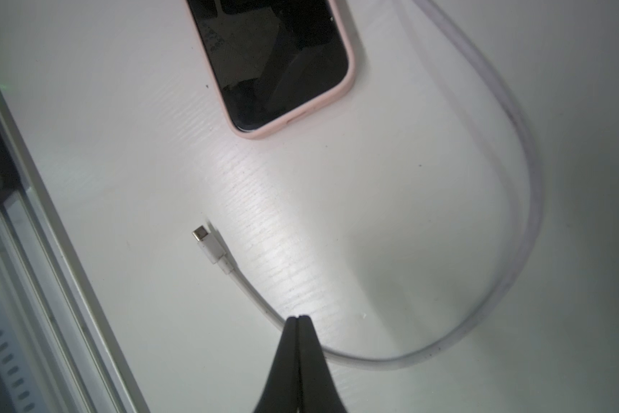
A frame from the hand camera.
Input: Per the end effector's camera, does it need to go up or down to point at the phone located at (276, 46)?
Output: Up
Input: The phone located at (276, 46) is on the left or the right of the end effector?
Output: Left
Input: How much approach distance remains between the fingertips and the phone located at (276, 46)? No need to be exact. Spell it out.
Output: Four inches
